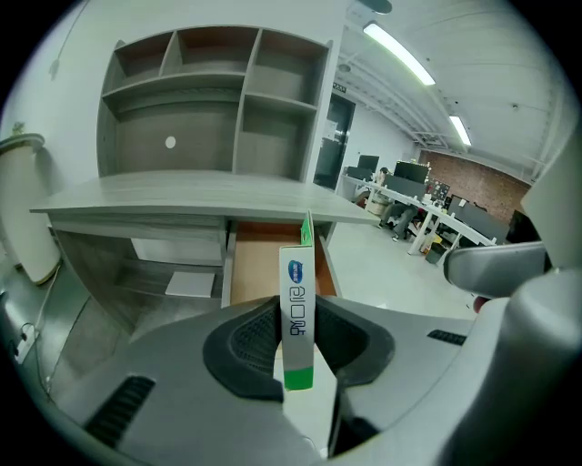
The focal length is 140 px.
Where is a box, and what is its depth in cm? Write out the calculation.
Pixel: (296, 259)
Opposite edges: (280, 301), (314, 300)
Size in pixels = √((314 − 280)² + (301 − 300)²) = 34 px
True size ≈ 2.5 cm
Distance = focal length × true size ÷ size in pixels = 140 × 2.5 ÷ 34 = 10.3 cm
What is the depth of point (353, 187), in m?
3.30
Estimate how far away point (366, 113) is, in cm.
246.1
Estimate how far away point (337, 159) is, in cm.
303.4
